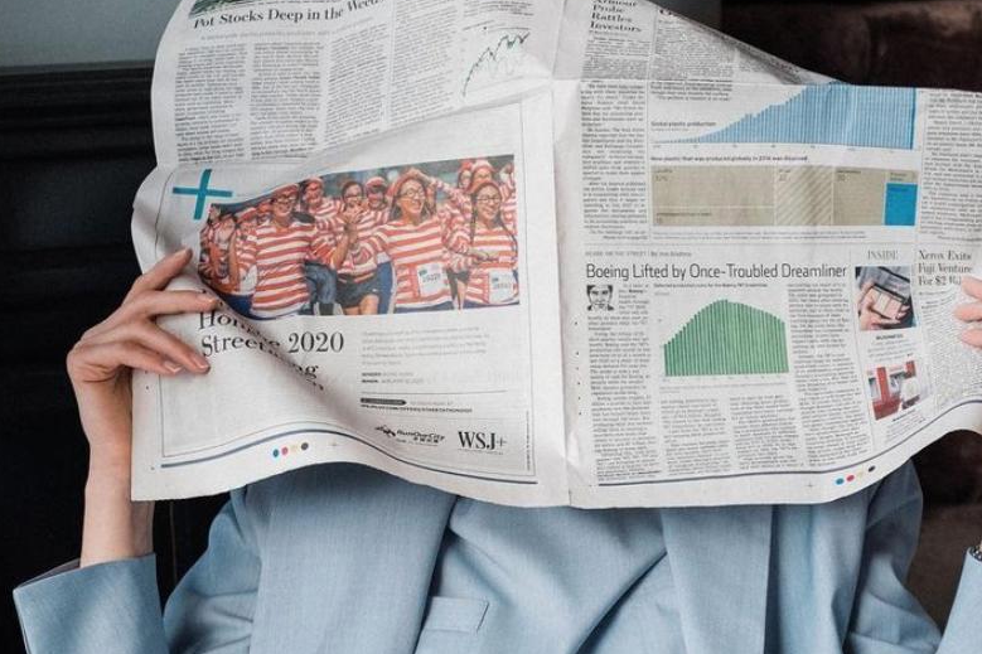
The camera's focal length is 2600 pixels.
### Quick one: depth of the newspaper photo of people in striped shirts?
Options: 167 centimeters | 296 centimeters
167 centimeters

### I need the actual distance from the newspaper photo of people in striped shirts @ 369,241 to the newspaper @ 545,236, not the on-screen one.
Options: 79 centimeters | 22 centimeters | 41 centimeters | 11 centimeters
11 centimeters

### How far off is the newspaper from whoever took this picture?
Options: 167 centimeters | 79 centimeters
167 centimeters

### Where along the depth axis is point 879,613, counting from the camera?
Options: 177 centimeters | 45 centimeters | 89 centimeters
177 centimeters

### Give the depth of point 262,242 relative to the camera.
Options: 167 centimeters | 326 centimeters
167 centimeters

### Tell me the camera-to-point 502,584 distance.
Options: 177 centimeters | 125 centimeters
177 centimeters

